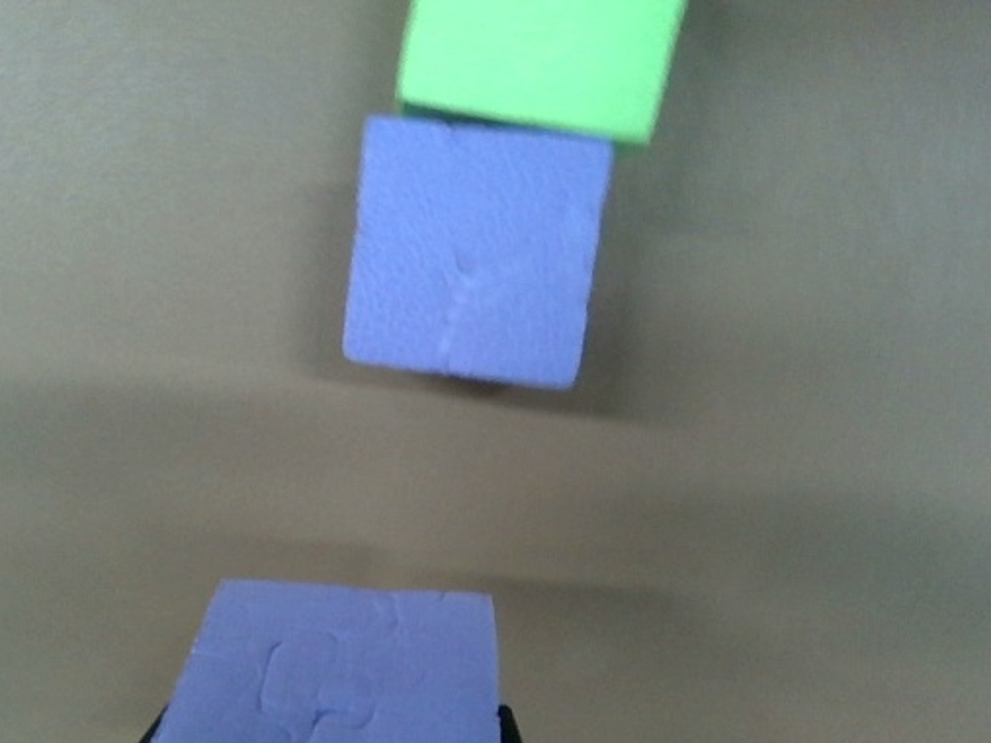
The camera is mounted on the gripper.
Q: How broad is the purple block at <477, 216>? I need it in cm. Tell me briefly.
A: Somewhere near 5.7 cm.
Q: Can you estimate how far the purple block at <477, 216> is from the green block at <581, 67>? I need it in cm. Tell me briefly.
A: About 3.9 cm, straight-line.
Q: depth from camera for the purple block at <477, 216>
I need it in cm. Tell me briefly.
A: Depth: 17.9 cm.
